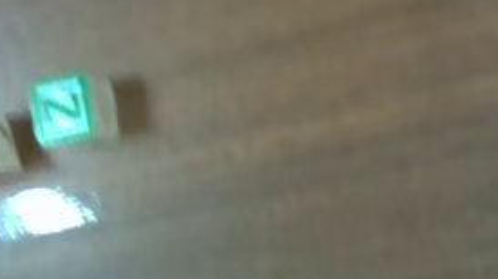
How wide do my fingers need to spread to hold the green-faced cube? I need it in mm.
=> 39 mm
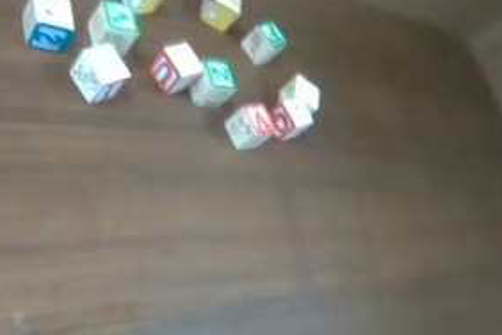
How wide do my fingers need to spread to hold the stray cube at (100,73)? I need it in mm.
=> 39 mm
